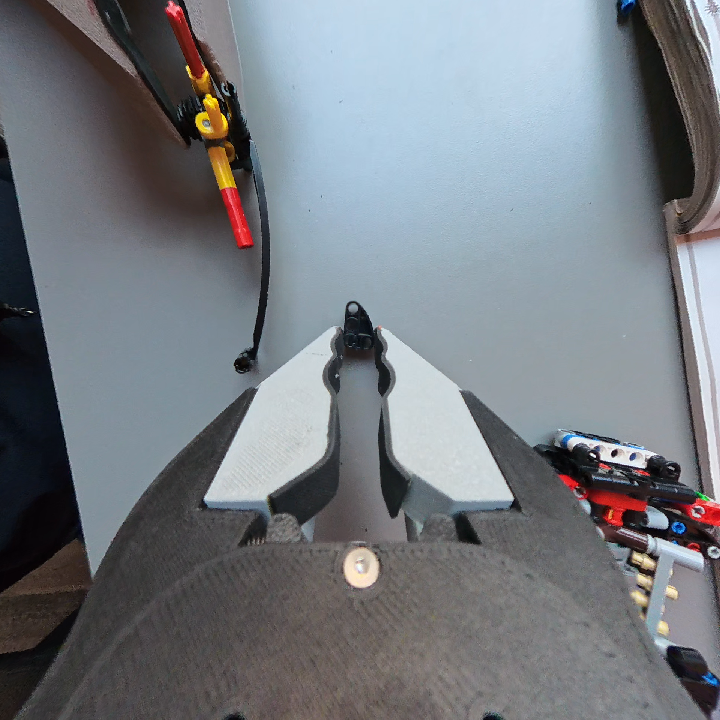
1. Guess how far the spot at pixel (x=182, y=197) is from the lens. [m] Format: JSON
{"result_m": 0.16}
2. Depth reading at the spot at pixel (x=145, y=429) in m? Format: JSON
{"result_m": 0.17}
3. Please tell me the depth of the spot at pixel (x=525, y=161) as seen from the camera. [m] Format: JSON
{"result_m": 0.15}
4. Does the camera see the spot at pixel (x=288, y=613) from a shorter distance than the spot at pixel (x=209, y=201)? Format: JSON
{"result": true}
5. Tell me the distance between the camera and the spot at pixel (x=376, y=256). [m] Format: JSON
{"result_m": 0.16}
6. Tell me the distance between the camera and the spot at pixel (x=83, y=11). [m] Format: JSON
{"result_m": 0.10}
